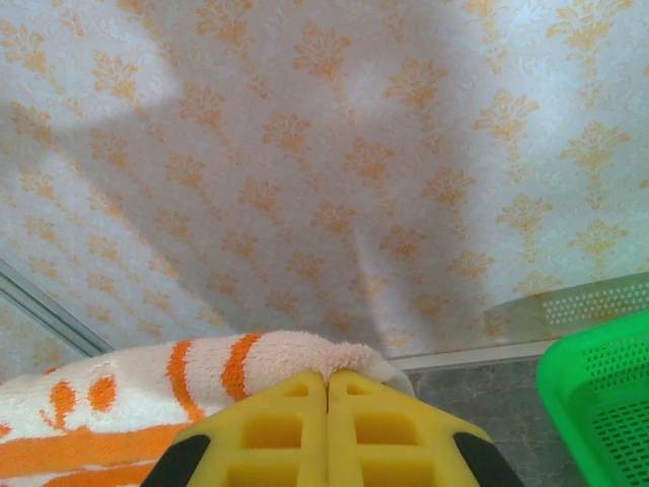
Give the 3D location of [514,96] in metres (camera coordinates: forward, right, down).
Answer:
(0.369, 0.174, -0.134)

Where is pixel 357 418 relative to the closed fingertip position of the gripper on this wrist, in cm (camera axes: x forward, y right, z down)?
(-2.4, 0.5, -0.4)

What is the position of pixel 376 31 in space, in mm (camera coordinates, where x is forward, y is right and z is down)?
(351, 43, -185)

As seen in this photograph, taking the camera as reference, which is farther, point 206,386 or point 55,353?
point 55,353

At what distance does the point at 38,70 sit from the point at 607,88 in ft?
1.864

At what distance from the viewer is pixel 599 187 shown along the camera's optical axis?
41.4cm

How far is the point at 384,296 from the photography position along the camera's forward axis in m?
0.572

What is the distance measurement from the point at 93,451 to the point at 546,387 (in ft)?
1.428

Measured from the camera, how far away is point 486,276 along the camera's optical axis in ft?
1.701

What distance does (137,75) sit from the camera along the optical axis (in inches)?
16.09

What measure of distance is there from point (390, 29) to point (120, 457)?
359 millimetres

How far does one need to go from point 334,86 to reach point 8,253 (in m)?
0.603

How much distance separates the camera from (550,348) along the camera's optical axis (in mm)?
450

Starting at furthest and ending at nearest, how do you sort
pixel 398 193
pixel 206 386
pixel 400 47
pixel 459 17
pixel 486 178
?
pixel 398 193 > pixel 486 178 > pixel 400 47 > pixel 459 17 > pixel 206 386

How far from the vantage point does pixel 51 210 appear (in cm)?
55.7

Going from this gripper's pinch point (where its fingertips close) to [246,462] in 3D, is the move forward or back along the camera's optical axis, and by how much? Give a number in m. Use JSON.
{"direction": "back", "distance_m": 0.035}

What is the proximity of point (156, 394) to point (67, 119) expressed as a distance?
0.460m

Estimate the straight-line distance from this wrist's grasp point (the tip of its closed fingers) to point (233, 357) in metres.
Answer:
0.030

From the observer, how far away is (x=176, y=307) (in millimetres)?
667

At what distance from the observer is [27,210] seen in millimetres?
563

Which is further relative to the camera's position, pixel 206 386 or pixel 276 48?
pixel 276 48

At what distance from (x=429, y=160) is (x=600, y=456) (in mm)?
375

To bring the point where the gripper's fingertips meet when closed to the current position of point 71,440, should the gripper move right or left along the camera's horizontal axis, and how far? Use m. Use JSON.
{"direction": "left", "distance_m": 0.088}

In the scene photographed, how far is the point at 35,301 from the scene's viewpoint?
68.3 cm

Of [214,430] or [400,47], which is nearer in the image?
[214,430]

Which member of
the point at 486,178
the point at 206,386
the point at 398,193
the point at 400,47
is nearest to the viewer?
the point at 206,386

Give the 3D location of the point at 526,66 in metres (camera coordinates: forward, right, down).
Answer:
(0.350, 0.177, -0.155)
